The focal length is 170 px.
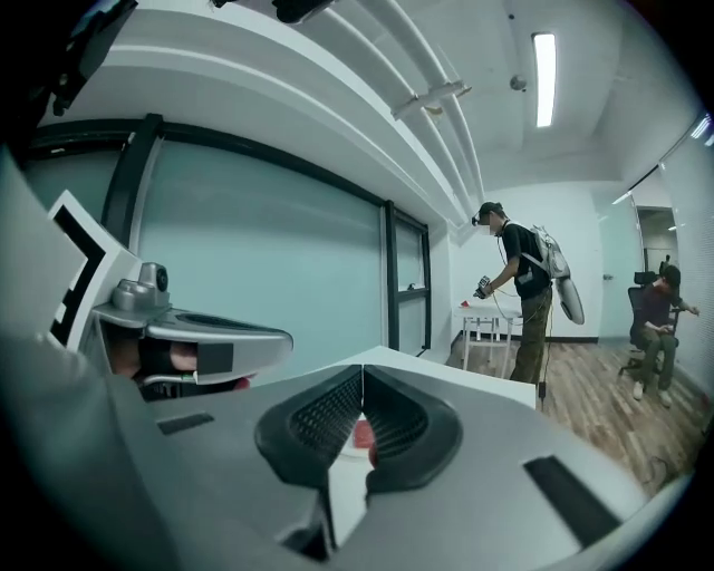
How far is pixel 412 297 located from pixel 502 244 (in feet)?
6.37

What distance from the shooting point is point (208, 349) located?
0.255 feet

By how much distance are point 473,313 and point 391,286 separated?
0.77 meters

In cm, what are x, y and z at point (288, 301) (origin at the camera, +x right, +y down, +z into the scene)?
(-38.5, 9.4, 87.5)

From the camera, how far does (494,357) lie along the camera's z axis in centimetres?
186.0

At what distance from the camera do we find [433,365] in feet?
1.81

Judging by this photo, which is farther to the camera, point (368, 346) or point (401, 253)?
point (401, 253)

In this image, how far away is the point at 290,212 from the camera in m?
0.86

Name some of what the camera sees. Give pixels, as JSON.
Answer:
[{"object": "meat", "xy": [359, 435]}]

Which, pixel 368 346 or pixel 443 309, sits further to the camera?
pixel 443 309

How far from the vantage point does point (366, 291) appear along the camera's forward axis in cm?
136.1

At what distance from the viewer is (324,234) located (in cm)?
104.1

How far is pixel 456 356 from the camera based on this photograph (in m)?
2.20

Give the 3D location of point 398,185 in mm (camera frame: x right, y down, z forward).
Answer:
(303, -758, 1172)

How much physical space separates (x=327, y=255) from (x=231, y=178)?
0.68m

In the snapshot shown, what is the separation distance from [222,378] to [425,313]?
246.3 centimetres

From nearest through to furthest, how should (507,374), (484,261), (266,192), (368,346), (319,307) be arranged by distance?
(266,192), (319,307), (368,346), (507,374), (484,261)

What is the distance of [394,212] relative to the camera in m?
1.47
